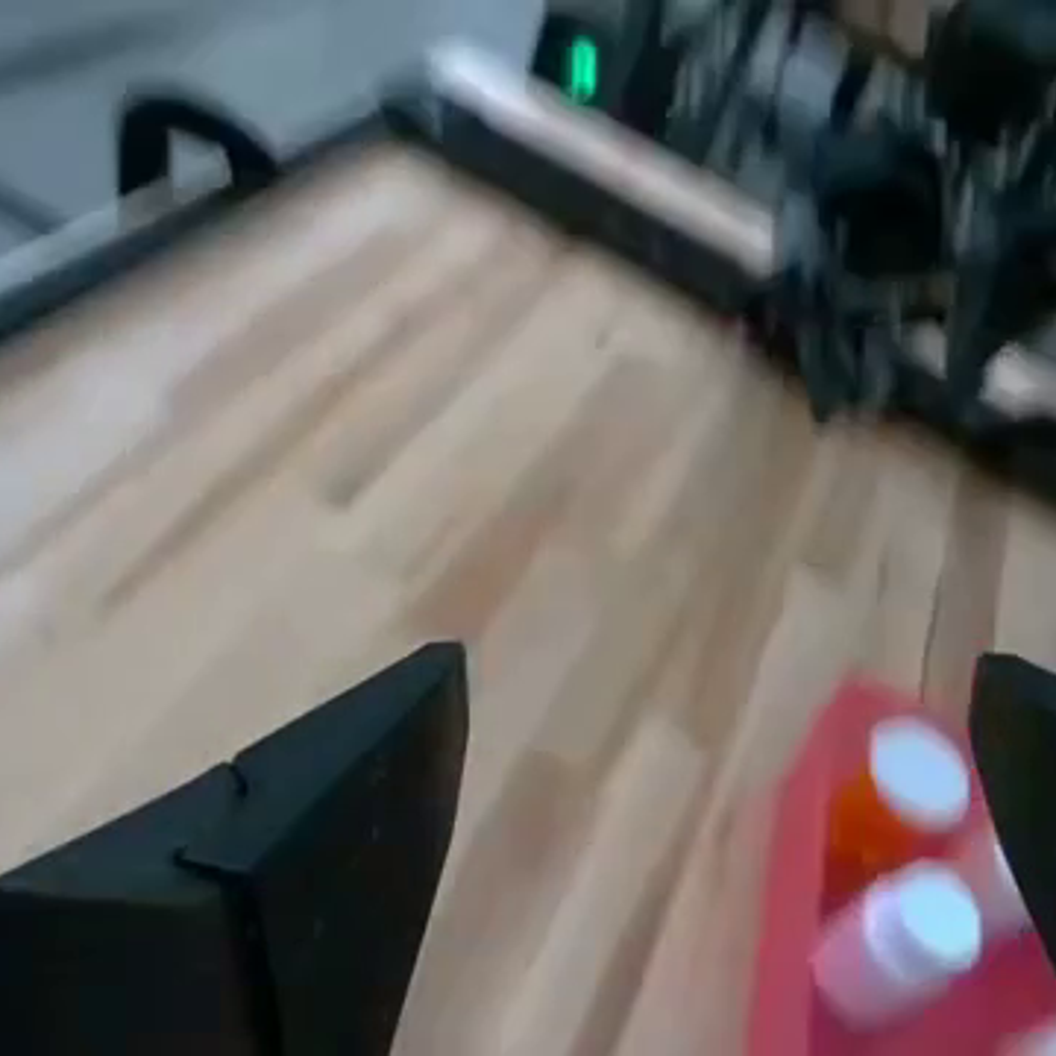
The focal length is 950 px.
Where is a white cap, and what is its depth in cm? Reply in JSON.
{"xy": [919, 772], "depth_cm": 40.8}
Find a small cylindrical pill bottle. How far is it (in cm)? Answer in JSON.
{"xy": [899, 943], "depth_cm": 35.8}
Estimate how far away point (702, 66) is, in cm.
168.1
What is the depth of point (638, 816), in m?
0.42
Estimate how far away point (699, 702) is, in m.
0.48
